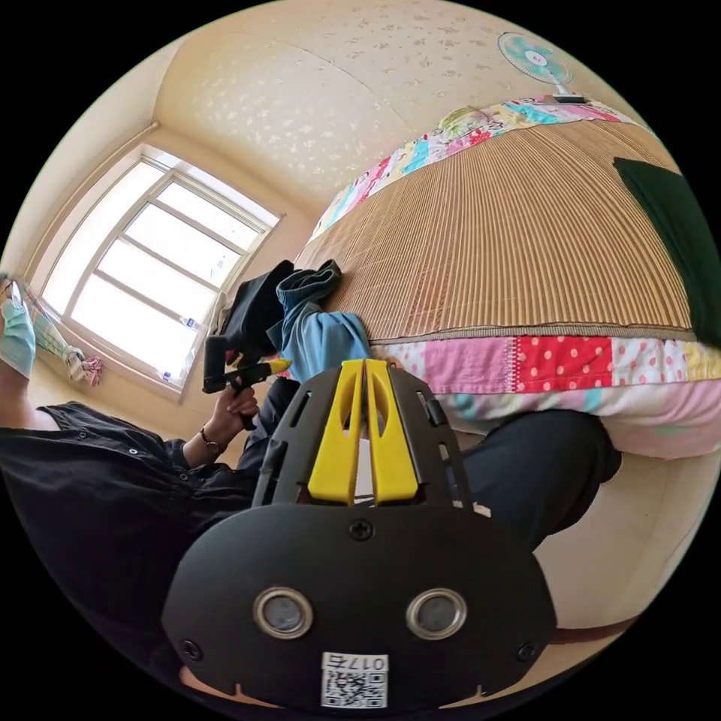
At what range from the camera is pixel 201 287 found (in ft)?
4.981

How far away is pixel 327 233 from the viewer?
1.085 metres

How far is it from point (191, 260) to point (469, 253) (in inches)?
89.19

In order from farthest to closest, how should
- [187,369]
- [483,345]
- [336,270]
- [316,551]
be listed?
[187,369], [336,270], [483,345], [316,551]

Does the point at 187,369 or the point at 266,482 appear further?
the point at 187,369

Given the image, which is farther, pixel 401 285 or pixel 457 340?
pixel 401 285

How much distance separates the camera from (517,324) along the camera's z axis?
200 millimetres

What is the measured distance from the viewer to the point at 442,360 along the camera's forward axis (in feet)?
0.880

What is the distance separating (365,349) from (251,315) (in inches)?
19.58

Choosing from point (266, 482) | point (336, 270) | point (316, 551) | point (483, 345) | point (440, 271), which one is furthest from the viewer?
point (336, 270)

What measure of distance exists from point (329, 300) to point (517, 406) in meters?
0.544

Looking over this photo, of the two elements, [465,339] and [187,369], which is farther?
[187,369]

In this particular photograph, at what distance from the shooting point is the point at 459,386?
0.254 meters

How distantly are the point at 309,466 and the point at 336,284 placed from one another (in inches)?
24.20

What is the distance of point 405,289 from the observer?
1.270 feet

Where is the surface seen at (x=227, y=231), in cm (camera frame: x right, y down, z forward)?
(-136.4, -142.5, 163.9)

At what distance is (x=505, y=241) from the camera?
9.69 inches

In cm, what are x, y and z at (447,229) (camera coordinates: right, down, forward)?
(18.6, -29.3, 35.9)

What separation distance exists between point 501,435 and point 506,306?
0.155 metres

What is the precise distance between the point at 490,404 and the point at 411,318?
185mm

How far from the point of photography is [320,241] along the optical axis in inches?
44.00

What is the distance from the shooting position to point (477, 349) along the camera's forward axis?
233 millimetres

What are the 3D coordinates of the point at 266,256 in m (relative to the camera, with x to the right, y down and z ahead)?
(-0.879, -1.080, 1.728)
